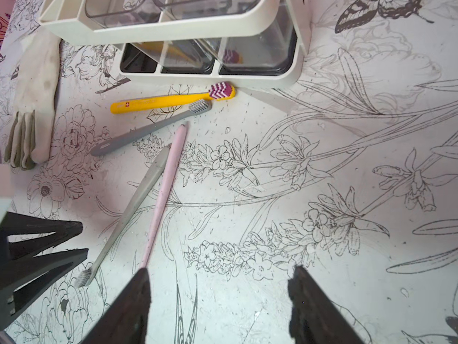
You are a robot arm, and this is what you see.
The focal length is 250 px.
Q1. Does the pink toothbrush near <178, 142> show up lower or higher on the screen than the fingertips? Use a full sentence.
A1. In the photo, the pink toothbrush near <178, 142> appears higher than the fingertips.

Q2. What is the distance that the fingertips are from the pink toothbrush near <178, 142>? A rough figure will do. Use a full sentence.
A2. The separation between the fingertips and the pink toothbrush near <178, 142> measures 0.19 m.

